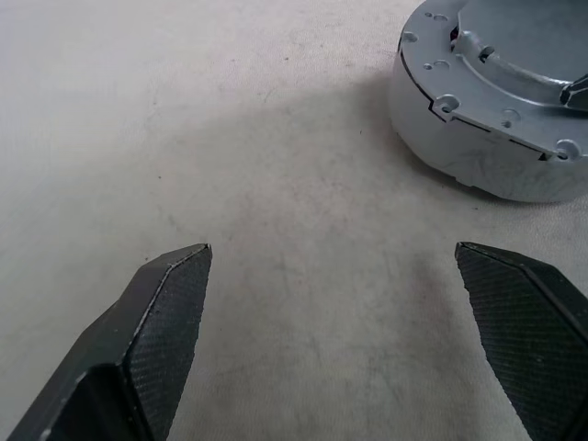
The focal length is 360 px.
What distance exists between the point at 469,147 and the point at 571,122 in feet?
0.081

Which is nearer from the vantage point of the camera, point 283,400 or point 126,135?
point 283,400

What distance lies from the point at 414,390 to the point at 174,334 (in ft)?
0.195

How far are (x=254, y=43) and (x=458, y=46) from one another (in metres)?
0.099

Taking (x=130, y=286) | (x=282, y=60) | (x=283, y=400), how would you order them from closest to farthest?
(x=130, y=286), (x=283, y=400), (x=282, y=60)

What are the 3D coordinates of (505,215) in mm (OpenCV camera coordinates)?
(67, -2, 113)

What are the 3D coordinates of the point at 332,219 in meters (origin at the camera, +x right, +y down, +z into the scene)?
(0.013, -0.001, 0.118)

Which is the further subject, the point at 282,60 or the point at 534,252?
the point at 282,60

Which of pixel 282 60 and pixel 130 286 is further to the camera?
pixel 282 60

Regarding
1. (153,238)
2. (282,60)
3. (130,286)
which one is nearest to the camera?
(130,286)

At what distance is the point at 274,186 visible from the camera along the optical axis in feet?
0.416

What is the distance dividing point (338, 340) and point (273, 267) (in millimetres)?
29

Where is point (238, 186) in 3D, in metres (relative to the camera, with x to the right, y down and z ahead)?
(-0.019, -0.012, 0.127)

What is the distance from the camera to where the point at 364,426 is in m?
0.086

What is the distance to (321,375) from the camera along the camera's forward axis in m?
0.093

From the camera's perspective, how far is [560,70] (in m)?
0.093

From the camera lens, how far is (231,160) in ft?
0.439

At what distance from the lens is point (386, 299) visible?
103mm

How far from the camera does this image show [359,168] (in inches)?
5.05

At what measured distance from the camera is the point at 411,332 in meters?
0.097

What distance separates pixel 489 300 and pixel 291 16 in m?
0.165

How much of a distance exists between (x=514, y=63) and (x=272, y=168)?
79 mm

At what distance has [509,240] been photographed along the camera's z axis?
4.26 inches
